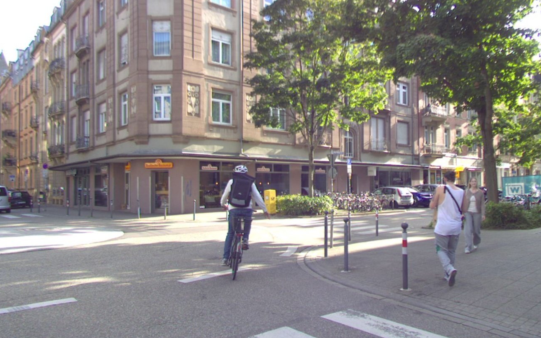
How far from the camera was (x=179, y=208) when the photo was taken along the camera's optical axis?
2358 cm

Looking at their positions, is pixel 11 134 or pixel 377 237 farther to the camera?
pixel 11 134

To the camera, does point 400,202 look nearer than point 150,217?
No

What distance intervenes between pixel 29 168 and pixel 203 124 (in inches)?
1308

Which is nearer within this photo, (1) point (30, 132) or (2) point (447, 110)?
(2) point (447, 110)

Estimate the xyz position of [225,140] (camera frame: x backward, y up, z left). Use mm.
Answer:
(-25419, 1642, 2631)

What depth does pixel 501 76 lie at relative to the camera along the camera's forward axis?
14.8 metres

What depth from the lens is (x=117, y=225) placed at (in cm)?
1712

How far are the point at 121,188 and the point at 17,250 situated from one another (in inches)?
705

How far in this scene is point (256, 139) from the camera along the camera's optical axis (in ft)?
87.6

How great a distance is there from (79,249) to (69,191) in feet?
93.6

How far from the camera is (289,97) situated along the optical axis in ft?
66.9

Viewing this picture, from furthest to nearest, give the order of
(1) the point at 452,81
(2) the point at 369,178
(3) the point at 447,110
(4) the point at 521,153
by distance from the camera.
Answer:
1. (4) the point at 521,153
2. (3) the point at 447,110
3. (2) the point at 369,178
4. (1) the point at 452,81

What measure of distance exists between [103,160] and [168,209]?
5.10 m

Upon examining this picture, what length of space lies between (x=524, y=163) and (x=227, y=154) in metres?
36.1

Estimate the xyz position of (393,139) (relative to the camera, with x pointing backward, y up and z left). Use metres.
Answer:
(-35.42, 2.52, -10.72)

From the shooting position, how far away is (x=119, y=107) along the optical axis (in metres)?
27.0

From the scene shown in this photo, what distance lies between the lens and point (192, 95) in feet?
79.5

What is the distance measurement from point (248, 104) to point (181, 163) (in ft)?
19.0

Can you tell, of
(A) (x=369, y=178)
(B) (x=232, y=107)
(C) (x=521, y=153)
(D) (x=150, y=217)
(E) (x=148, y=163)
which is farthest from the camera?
(C) (x=521, y=153)

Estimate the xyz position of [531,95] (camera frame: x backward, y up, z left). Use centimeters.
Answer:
(-1399, 255, -924)

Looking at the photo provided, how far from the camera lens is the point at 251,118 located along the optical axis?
2654 centimetres

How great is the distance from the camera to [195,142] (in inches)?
955
